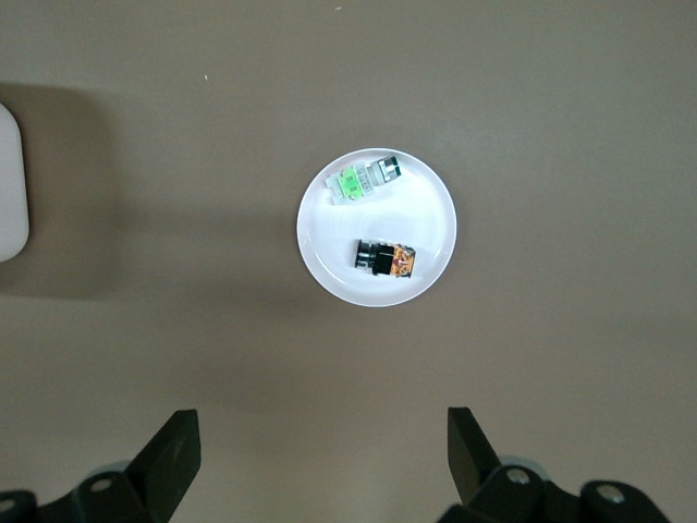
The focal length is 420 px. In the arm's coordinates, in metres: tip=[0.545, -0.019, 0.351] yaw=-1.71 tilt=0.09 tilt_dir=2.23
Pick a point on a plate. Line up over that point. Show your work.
Plate: pixel (327, 255)
Going straight down, the gripper lands at: (357, 262)
Gap right in the image: about -0.037 m
Gap up in the image: about 0.005 m
Image right, in the arm's axes = (cos(yaw), sin(yaw)) = (cos(-1.71), sin(-1.71)) = (-0.139, -0.990)
Image up, in the arm's axes = (-sin(yaw), cos(yaw)) = (0.990, -0.139)
Move = gap right * image right + gap up * image up = -0.037 * (-0.139, -0.990) + 0.005 * (0.990, -0.139) = (0.010, 0.036) m
Target = tip + move = (0.545, -0.019) + (0.010, 0.036) = (0.555, 0.017) m
Length of the move = sqrt(0.010^2 + 0.036^2) = 0.037 m
Lined up before the move (within 0.02 m)? 0.037 >= 0.02, so no
